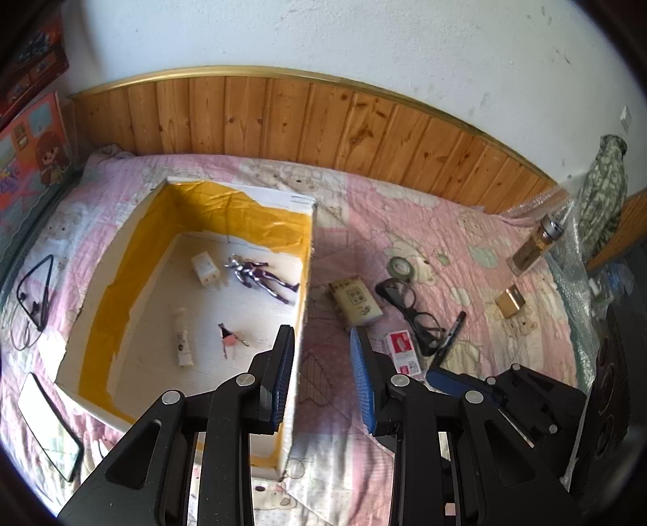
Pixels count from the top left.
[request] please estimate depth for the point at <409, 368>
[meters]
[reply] 0.305 m
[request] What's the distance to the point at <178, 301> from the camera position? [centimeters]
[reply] 31.1 cm
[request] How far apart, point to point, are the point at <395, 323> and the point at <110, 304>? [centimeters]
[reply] 39.2 cm
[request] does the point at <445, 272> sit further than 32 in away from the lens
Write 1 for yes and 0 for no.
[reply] 0
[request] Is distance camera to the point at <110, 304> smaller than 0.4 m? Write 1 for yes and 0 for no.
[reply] 1
